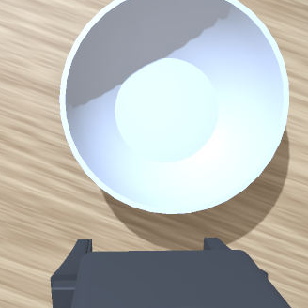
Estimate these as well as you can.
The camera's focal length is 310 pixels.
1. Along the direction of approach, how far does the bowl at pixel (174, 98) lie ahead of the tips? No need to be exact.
Around 5 cm.
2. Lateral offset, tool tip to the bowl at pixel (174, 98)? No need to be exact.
Right 2 cm.
